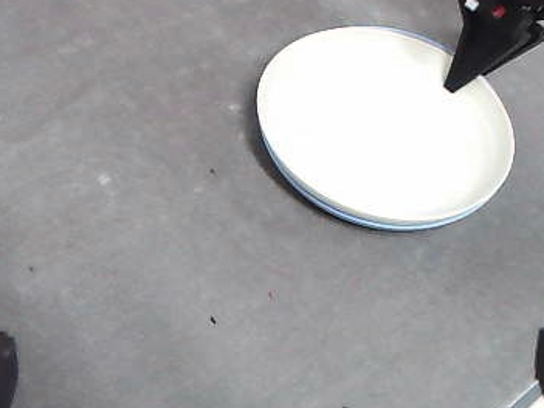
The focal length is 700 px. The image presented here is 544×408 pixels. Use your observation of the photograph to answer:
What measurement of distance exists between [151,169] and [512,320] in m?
0.28

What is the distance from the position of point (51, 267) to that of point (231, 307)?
0.398 feet

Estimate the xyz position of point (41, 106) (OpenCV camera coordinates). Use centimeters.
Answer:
(-17.8, -7.6, 54.3)

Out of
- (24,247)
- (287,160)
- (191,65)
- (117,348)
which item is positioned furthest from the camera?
(191,65)

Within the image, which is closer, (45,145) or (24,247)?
(24,247)

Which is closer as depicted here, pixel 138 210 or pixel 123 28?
pixel 138 210

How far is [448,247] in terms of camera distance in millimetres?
518

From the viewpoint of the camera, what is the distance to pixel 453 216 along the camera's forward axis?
1.672ft

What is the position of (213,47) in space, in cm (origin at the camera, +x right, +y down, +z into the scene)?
(-5.1, -13.6, 60.6)

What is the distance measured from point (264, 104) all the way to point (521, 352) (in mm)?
256

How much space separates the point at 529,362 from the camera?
474 mm

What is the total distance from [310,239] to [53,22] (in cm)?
29.3

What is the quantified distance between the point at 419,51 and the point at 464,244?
186 millimetres

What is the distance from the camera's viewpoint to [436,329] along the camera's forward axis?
47.9 cm

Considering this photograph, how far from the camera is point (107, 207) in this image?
0.50m

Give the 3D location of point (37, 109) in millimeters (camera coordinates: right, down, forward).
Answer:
(-180, -73, 541)

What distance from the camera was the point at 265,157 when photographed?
543 mm

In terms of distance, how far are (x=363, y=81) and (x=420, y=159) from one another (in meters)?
0.09

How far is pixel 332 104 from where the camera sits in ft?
1.88

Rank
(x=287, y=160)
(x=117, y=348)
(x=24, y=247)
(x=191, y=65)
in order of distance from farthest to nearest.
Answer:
1. (x=191, y=65)
2. (x=287, y=160)
3. (x=24, y=247)
4. (x=117, y=348)

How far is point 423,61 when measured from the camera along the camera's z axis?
607 mm

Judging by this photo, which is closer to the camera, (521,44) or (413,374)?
(413,374)

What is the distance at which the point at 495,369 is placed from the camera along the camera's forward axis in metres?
0.47
